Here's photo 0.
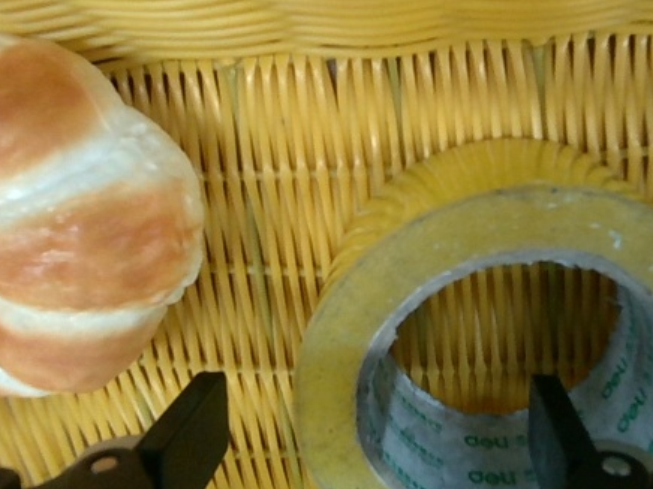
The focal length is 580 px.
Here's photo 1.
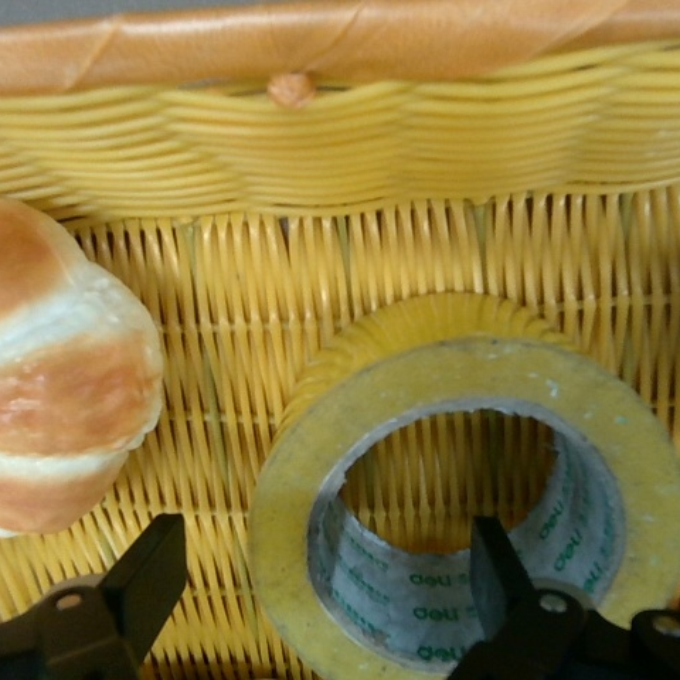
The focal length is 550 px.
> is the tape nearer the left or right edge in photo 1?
right
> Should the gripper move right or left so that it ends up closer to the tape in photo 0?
right
